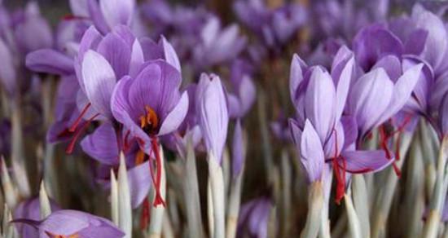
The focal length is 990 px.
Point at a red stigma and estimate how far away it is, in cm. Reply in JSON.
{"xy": [339, 173], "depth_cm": 43.9}
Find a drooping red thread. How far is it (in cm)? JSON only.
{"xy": [159, 172], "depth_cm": 43.4}
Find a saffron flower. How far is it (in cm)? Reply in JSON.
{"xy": [150, 107], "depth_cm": 42.5}
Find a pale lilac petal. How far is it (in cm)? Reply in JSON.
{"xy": [214, 116], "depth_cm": 44.4}
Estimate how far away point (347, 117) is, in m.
0.441
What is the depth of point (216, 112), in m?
0.443
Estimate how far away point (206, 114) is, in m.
0.443
